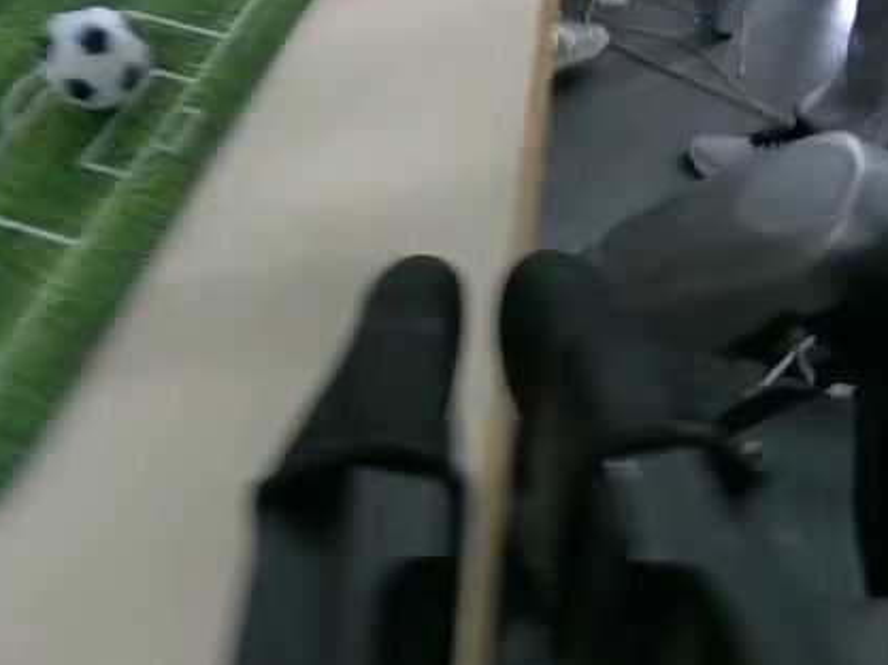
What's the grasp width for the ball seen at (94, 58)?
2.4 cm

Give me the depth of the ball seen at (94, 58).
18.7 cm

